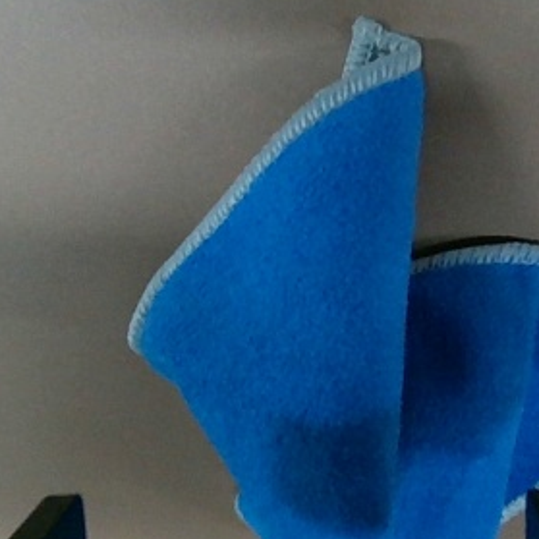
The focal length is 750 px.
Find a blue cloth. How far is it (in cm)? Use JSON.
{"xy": [385, 398], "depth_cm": 17.0}
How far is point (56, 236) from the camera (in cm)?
24.2
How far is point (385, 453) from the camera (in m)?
0.17
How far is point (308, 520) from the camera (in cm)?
17.0
